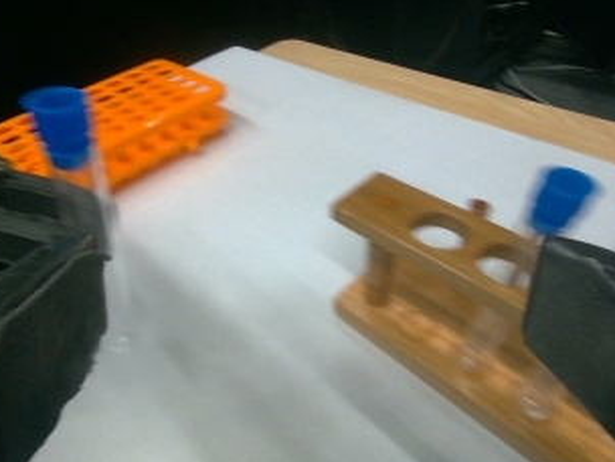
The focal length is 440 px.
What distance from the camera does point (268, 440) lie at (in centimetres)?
21.2

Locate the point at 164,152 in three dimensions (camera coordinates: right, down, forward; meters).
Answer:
(-0.127, -0.069, 0.379)

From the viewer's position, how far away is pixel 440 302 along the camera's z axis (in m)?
0.246

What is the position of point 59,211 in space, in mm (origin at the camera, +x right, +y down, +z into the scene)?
(-83, -6, 139)

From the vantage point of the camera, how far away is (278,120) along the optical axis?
0.437 meters

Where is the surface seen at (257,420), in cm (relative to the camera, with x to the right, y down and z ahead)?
(-2.5, 9.5, 21.9)

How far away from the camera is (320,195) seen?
345 mm

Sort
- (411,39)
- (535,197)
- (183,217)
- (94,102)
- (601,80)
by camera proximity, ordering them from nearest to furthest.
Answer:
(535,197) → (183,217) → (94,102) → (411,39) → (601,80)

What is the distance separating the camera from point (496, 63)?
173.3 centimetres

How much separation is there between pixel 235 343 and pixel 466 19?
1478mm

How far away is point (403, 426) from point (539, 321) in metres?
0.146

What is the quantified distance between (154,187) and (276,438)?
24.0cm

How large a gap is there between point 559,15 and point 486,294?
6.799ft

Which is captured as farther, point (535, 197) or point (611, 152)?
point (611, 152)

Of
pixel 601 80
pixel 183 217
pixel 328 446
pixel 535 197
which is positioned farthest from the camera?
pixel 601 80

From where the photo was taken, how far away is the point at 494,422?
0.670ft

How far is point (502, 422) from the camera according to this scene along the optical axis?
7.89 inches

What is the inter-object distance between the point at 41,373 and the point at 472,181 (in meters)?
0.333

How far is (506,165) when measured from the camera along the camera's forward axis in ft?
1.166

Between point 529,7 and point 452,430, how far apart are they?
6.348ft

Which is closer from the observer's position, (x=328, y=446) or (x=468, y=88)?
(x=328, y=446)

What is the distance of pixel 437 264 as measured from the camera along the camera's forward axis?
6.91 inches

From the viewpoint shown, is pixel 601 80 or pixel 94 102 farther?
pixel 601 80
